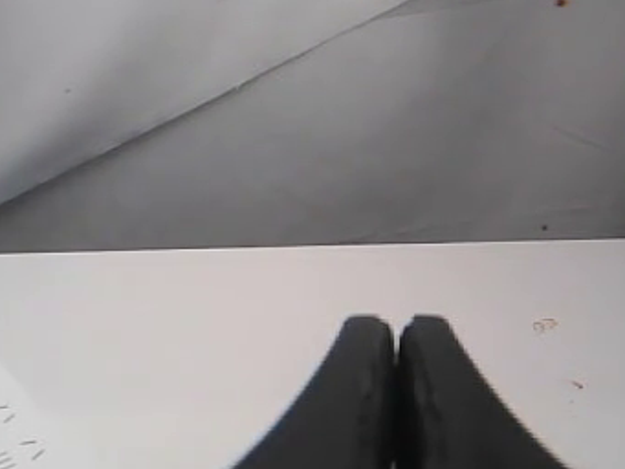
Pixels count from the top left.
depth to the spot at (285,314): 61 centimeters
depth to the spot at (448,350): 11 centimeters
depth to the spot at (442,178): 90 centimeters
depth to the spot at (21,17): 85 centimeters
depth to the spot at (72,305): 65 centimeters
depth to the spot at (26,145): 91 centimeters
